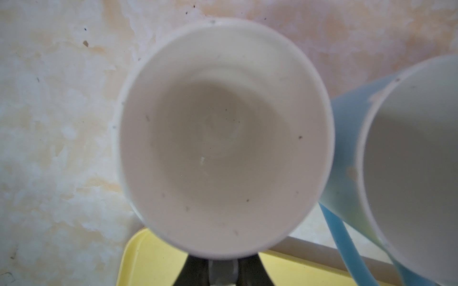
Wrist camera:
Query: Looking at the image, how far left or right of the fingertips is the yellow tray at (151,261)?
Result: Left: 2.9 in
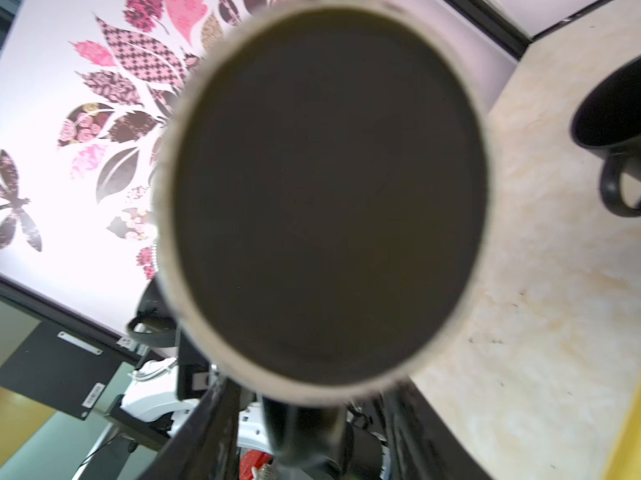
Query: Looking at the image, how far left or right of the fingertips is the black handle at (616,160)?
Result: Right: 9.8 in
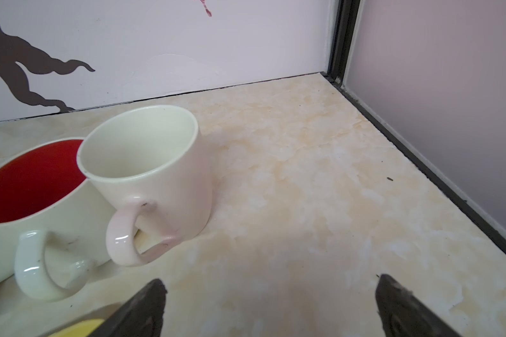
Query: Looking at the image, how far left or right of the fingertips is the handle at (36,283)?
Result: Left: 5.9 in
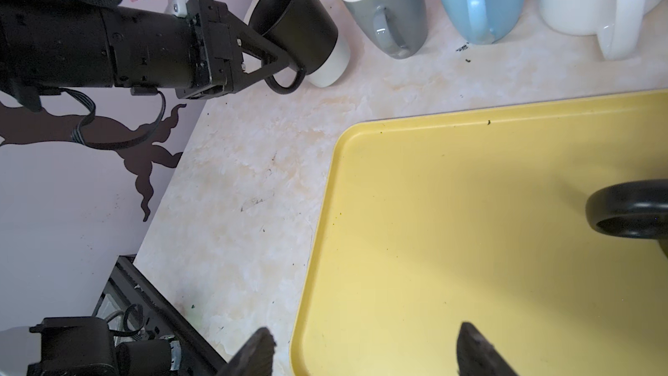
Query: Looking at the image, how far left or right of the fingertips is the yellow tray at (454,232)?
Result: Right: 3.2 in
